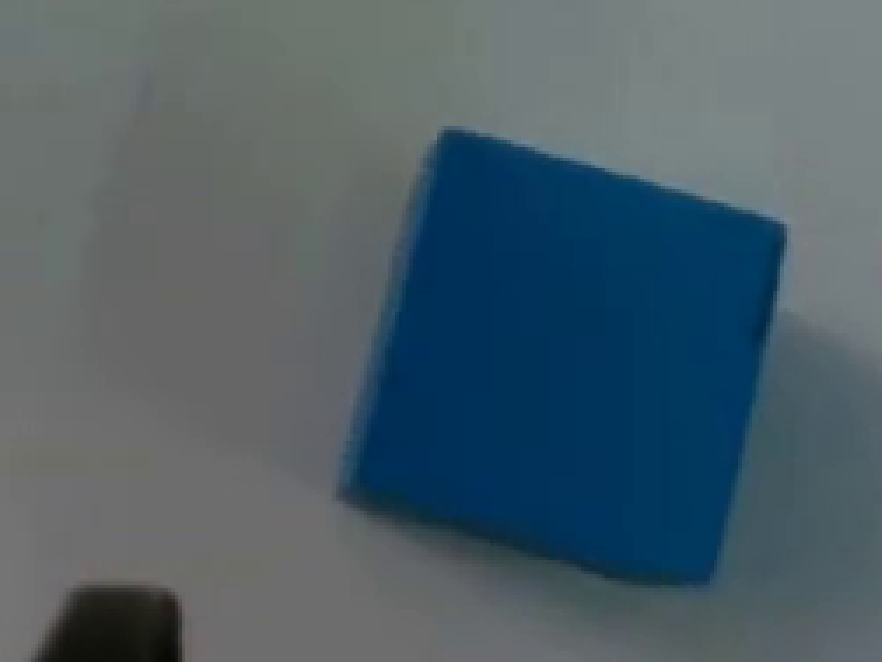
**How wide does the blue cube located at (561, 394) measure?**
4.9 centimetres

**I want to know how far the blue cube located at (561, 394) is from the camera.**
28.0 centimetres

